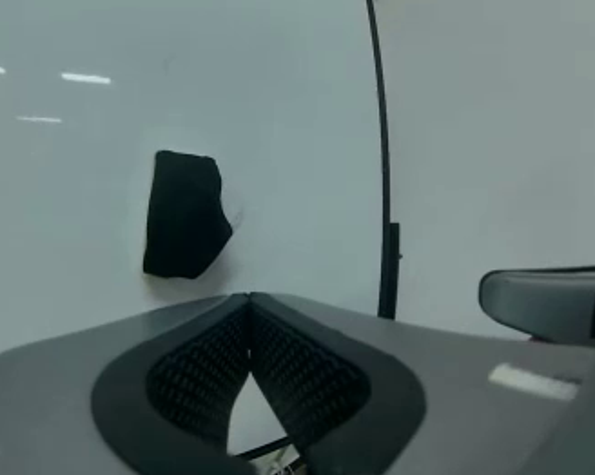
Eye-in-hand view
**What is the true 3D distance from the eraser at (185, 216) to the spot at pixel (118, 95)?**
Estimated: 5.1 inches.

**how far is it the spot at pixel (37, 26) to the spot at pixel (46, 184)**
Best guess: 5.8 inches.

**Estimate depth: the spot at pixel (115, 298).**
Around 8.6 inches.

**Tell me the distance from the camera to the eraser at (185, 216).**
8.6 inches or so.

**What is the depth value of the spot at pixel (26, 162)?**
Approximately 6.0 inches.

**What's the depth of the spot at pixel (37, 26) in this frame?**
That's 4.9 inches.

